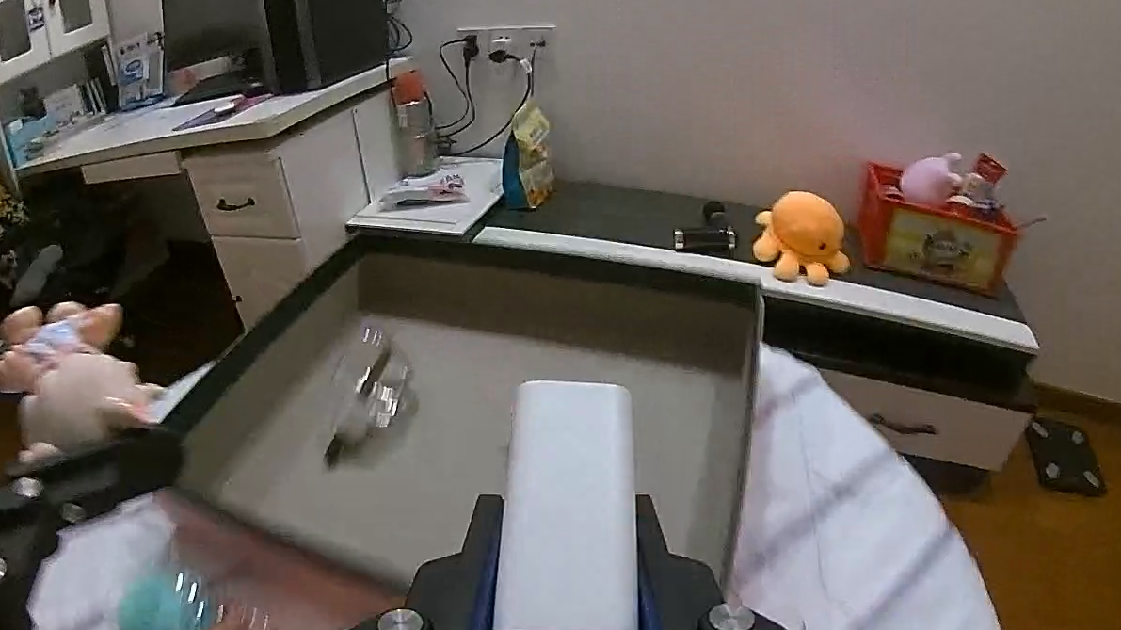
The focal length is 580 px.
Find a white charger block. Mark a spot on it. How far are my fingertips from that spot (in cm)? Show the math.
Where the fingertips would meet: pixel (564, 529), depth ≈ 12.9 cm
White charger block: pixel (568, 554), depth ≈ 9.5 cm
Ahead = object depth - fingertip depth = 9.5 - 12.9 = -3.4 cm
Right of the fingertips ≈ 0.0 cm
Down from the fingertips ≈ -0.5 cm
Straight-line distance = √(ahead² + right² + down²) = √((-3.4)² + 0.0² + (-0.5)²) = 3.4 cm
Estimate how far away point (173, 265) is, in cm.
204.5
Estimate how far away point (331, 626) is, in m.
0.225
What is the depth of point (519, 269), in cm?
36.9
